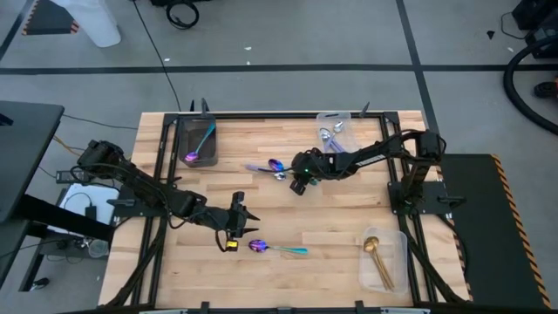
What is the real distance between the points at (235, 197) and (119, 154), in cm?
34.4
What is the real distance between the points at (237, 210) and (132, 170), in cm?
29.3
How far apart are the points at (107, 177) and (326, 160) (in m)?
0.61
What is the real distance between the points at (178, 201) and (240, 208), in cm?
17.1
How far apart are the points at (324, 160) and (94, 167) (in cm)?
63.1
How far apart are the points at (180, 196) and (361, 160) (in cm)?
51.3
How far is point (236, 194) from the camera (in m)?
0.87
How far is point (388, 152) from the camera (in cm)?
71.7
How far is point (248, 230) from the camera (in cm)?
86.5
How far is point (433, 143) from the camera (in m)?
0.69
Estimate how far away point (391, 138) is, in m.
0.73
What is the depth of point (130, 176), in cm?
68.4
